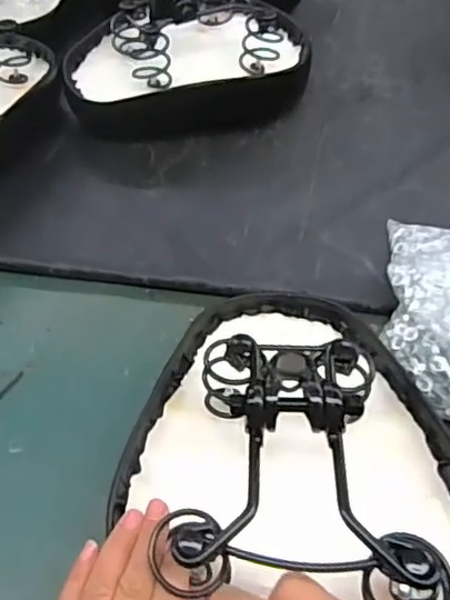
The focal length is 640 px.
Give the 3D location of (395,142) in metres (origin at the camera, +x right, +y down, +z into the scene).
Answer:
(0.177, -0.170, 0.702)

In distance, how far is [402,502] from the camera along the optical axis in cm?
43.1

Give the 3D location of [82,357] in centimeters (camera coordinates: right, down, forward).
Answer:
(-12.5, 4.9, 54.6)

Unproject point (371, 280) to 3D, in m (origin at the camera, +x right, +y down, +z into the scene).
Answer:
(0.126, -0.019, 0.590)

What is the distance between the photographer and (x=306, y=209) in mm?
642

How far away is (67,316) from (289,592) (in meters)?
0.314

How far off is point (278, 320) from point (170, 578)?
0.219 m

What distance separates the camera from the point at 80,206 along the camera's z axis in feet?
2.069

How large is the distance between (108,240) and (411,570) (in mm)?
391

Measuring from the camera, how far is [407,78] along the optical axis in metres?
0.778

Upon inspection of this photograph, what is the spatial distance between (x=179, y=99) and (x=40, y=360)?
33.3cm

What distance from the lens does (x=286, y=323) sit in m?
0.519

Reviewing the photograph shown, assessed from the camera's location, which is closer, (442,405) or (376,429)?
(376,429)

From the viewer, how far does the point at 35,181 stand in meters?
0.637

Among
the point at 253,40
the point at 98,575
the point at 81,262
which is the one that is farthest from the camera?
the point at 253,40

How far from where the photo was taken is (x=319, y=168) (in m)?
0.680

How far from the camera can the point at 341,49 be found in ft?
2.684

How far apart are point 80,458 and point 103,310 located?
14.2cm

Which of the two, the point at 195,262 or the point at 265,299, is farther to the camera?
the point at 195,262

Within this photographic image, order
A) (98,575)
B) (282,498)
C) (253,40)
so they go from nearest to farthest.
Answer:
(98,575)
(282,498)
(253,40)

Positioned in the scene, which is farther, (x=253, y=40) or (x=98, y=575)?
(x=253, y=40)

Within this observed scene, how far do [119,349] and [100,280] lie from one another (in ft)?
0.253

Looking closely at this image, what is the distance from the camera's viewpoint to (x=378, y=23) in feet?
2.794
